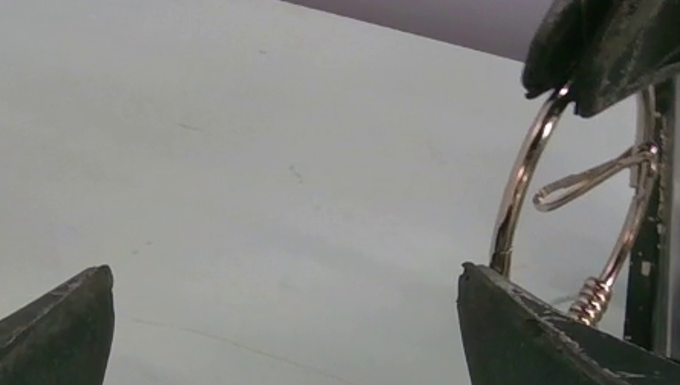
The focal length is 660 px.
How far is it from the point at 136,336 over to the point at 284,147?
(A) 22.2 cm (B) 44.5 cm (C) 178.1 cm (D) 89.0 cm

A

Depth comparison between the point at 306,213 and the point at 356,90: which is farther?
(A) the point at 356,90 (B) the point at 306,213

A

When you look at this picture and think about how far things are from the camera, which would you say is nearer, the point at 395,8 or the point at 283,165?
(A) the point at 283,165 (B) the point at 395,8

A

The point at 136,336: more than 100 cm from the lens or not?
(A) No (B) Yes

A

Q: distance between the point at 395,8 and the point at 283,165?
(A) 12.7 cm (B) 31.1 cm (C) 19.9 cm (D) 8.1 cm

B

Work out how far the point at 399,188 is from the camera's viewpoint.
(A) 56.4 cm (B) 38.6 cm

A

